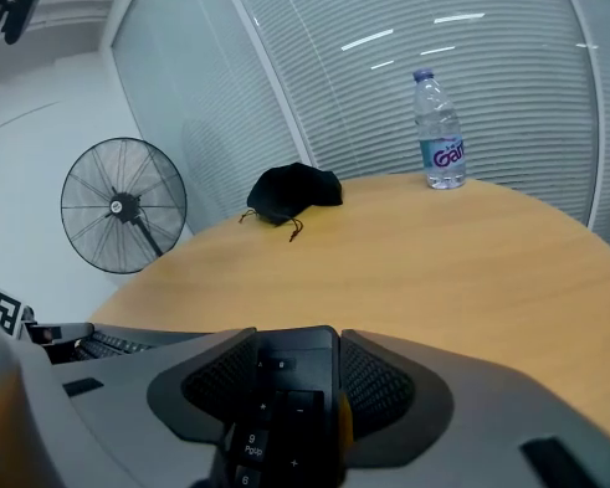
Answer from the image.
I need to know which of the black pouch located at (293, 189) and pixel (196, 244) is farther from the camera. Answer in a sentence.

Pixel (196, 244) is more distant.

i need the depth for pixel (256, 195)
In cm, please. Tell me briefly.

About 46.4 centimetres.

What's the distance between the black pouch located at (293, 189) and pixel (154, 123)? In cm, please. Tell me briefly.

Close to 113.1 centimetres.

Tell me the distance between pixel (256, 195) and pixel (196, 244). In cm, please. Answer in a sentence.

It comes to 25.0 centimetres.

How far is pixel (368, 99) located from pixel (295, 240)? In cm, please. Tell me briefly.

Close to 49.0 centimetres.

